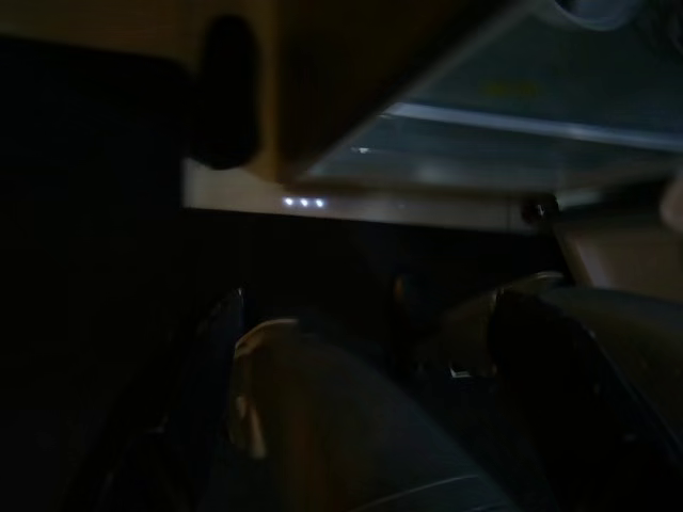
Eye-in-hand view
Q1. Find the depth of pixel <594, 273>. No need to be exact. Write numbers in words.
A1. eighty-two centimetres

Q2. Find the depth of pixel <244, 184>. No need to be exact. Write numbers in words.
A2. sixty-seven centimetres

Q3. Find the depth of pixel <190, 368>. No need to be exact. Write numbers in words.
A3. seven centimetres

